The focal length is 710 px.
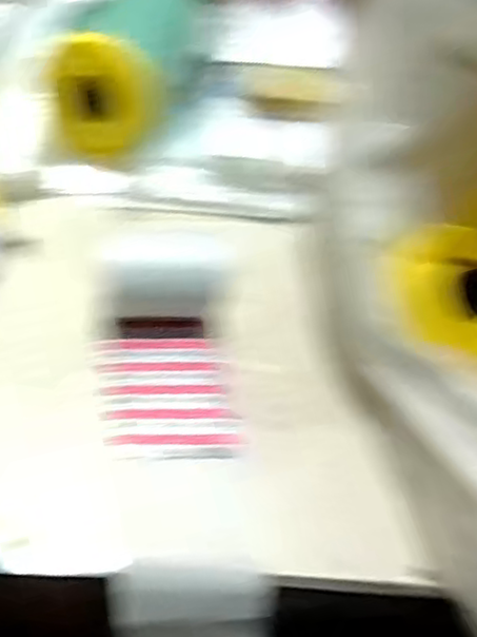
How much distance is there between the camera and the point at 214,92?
2.849 feet

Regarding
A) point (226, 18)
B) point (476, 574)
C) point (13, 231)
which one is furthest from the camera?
point (226, 18)

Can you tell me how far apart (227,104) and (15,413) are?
0.459 meters

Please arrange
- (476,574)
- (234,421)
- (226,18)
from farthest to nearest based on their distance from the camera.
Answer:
(226,18) > (234,421) > (476,574)

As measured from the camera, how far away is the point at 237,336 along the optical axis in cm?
65.5

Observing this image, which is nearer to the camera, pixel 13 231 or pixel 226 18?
pixel 13 231

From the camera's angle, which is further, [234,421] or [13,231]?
[13,231]

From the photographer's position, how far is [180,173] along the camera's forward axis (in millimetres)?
822

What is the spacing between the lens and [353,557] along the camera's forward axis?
1.866ft

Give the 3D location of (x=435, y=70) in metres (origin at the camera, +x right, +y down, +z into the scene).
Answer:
(0.170, -0.219, 0.704)

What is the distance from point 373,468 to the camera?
0.596 metres

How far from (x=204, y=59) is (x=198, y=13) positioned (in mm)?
66

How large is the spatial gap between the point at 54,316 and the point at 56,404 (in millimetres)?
93

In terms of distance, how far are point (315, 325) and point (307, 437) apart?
112 millimetres

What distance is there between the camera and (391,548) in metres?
0.567

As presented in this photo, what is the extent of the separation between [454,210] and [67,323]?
15.32 inches

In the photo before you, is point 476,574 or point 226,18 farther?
point 226,18

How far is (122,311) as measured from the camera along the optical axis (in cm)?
65.3

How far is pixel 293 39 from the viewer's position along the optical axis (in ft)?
3.007

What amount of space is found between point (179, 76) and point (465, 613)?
2.142 ft

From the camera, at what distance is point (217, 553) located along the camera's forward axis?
55.8 centimetres

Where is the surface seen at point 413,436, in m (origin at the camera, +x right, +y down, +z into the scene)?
(0.137, 0.098, 0.603)

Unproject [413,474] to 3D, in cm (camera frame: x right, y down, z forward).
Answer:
(13.4, 12.6, 58.7)
